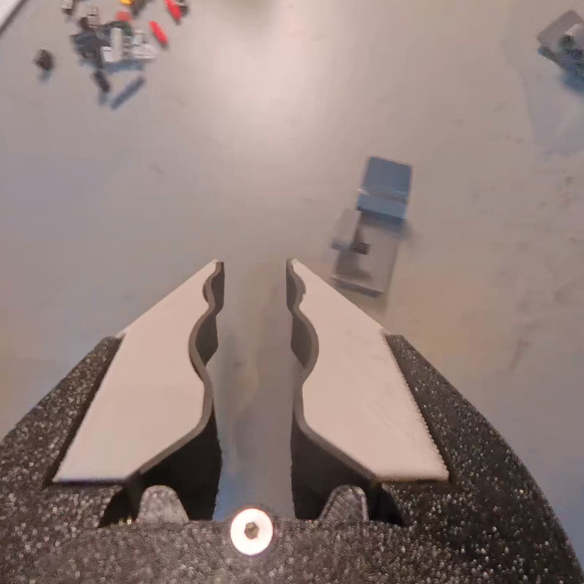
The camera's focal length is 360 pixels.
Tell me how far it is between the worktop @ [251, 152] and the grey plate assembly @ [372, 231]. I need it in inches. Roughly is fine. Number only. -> 3
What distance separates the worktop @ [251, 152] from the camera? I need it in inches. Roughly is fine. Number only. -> 7
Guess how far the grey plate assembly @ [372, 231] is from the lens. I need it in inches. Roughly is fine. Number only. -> 7
